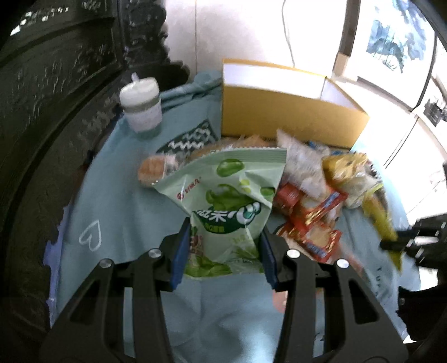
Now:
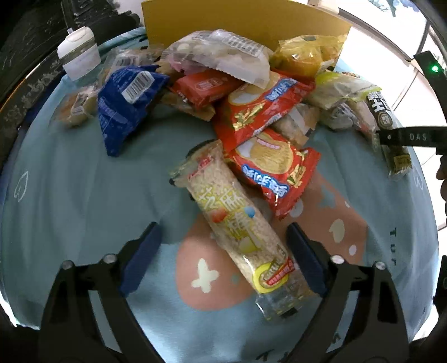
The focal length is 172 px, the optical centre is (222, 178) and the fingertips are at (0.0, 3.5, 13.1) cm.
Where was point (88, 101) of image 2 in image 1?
[176, 173]
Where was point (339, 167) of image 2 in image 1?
[349, 234]
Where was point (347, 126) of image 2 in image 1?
[357, 206]
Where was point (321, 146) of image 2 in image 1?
[341, 221]
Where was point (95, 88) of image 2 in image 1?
[177, 159]
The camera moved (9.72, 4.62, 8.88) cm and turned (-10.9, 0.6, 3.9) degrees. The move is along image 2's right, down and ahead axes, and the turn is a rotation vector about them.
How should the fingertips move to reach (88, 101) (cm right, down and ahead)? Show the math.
Match in image 1: (176, 173)
Lens distortion: too large to triangulate
Estimated depth: about 14.9 cm
Right of the camera: about -16.7 cm
Down from the camera: about -9.6 cm
From the fingertips = (right, down, depth) - fingertips = (-16.7, -9.6, 14.9) - (0.0, 3.5, 13.1) = (-16.7, -13.1, 1.8) cm
Is that point where the fingertips would close? no
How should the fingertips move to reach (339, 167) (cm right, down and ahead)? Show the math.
Match in image 1: (349, 234)
Lens distortion: too large to triangulate
Estimated depth: about 13.8 cm
Right of the camera: about 11.2 cm
Down from the camera: about -1.1 cm
From the fingertips = (right, down, depth) - fingertips = (11.2, -1.1, 13.8) - (0.0, 3.5, 13.1) = (11.2, -4.6, 0.7) cm
Is that point where the fingertips would close? no
